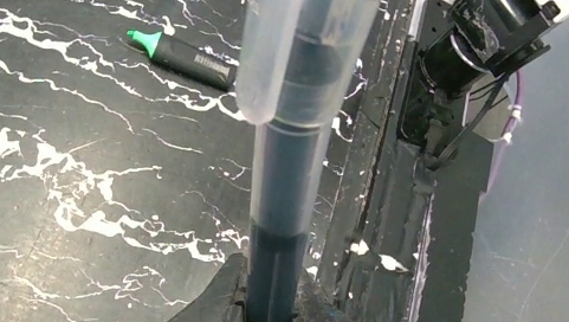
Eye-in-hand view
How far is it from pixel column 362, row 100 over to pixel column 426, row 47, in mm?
Straight line: 97 millimeters.
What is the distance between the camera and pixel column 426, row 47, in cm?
Estimated at 56.1 centimeters.
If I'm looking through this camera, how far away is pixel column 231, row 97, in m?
Estimated at 0.475 meters.
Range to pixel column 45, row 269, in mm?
I'd say 364 millimeters.
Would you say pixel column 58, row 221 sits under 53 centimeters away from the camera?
yep
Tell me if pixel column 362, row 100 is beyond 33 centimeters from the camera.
yep
